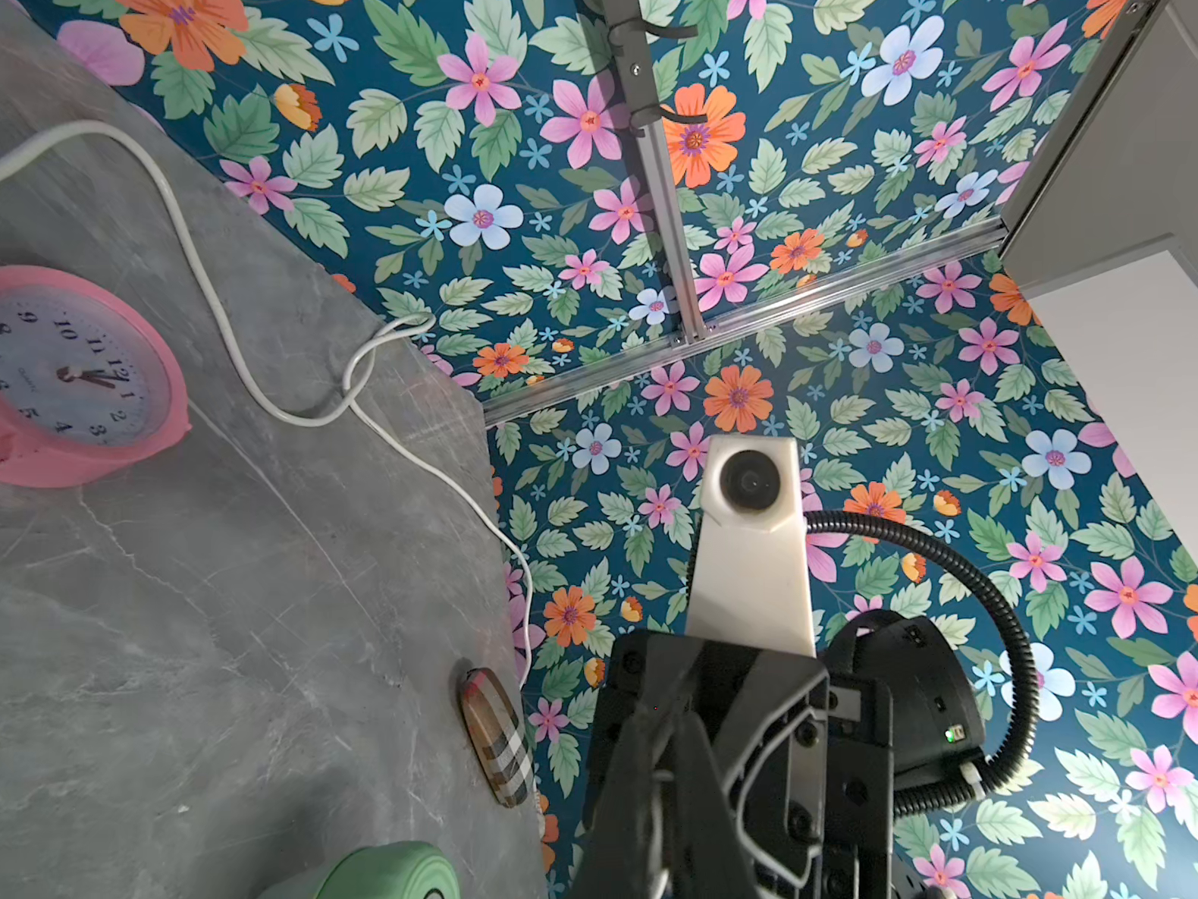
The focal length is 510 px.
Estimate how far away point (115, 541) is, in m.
0.30
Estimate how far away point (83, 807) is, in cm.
25.3
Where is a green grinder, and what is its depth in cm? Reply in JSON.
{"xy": [405, 872], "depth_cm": 29.7}
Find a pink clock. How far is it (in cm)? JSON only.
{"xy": [76, 385], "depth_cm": 27.4}
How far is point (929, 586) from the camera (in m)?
0.71
